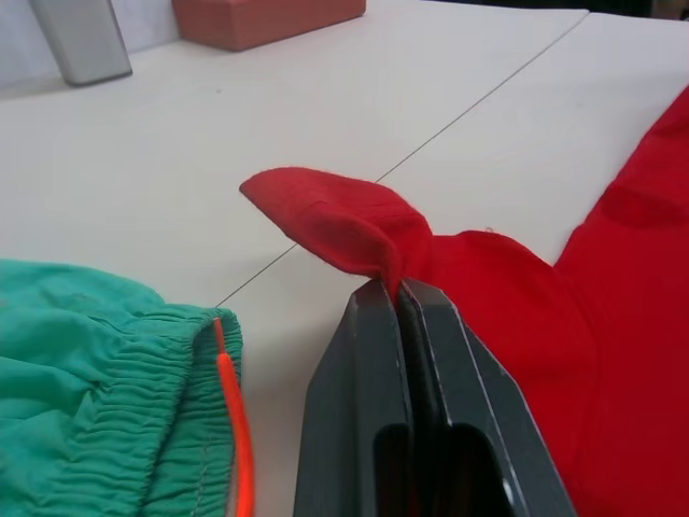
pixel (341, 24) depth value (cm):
55.6
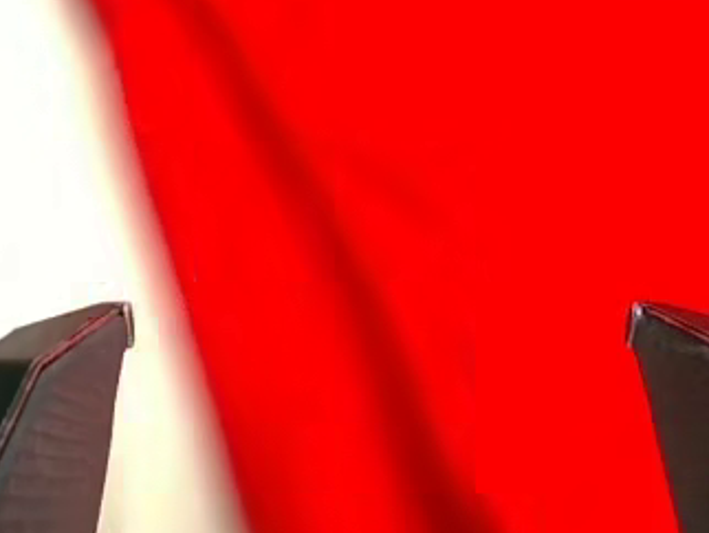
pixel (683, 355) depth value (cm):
9.0
